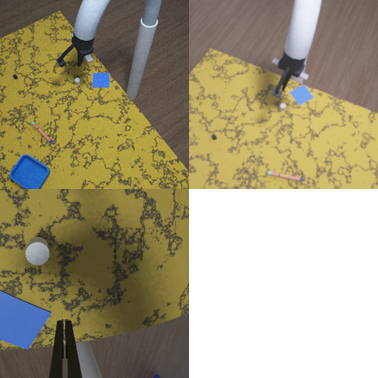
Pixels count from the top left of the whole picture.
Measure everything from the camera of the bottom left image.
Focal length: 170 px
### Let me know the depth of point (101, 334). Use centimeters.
Approximately 26.0 centimeters.

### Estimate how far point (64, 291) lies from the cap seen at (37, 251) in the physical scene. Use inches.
That's roughly 2.9 inches.

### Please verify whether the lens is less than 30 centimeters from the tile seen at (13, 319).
yes

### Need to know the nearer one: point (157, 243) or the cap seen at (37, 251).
The cap seen at (37, 251), I think.

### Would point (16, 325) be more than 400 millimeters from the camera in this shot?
no

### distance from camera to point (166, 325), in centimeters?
Approximately 168.2 centimeters.

